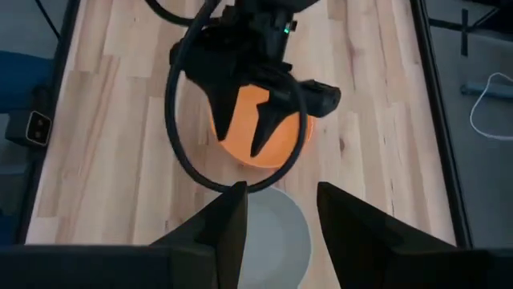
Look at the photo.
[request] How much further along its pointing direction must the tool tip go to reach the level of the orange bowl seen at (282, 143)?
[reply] ~11.7 inches.
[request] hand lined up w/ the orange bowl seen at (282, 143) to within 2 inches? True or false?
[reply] False.
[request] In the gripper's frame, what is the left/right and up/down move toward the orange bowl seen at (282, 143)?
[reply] 1.1 inches to the right; 3.3 inches down.
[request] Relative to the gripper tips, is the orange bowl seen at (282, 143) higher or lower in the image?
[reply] Higher.
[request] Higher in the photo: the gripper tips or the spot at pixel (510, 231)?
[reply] The gripper tips.
